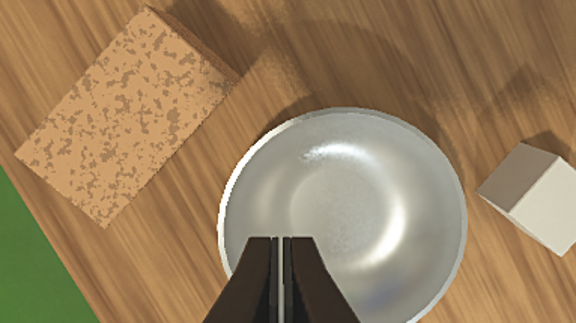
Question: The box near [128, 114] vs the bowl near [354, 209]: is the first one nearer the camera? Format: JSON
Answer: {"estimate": true}

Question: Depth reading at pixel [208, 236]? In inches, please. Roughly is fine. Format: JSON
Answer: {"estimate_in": 11}

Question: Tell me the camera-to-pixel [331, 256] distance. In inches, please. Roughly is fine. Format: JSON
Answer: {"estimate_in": 11}

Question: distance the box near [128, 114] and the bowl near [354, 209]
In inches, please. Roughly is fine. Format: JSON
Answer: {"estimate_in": 6}

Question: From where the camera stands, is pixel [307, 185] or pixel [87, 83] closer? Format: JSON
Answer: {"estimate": "pixel [87, 83]"}

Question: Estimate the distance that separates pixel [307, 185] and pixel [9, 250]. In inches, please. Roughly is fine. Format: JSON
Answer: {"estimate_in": 7}

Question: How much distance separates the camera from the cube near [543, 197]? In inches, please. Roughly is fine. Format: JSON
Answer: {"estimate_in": 10}

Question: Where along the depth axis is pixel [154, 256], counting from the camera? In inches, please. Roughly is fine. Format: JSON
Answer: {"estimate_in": 11}

